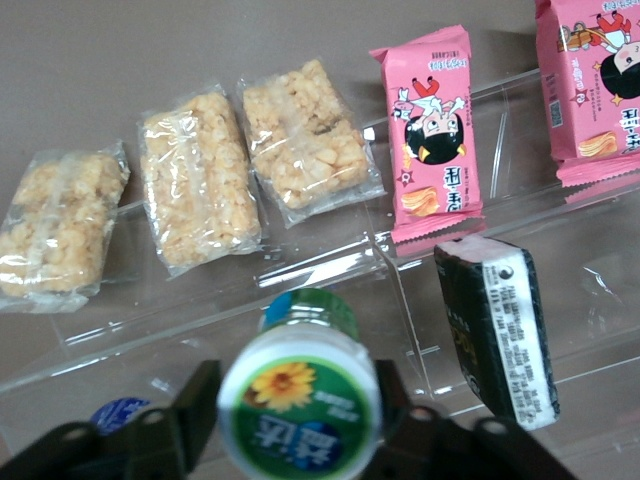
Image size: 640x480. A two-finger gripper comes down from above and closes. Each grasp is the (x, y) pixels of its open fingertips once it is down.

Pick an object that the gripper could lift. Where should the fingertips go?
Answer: [[415, 326], [553, 299]]

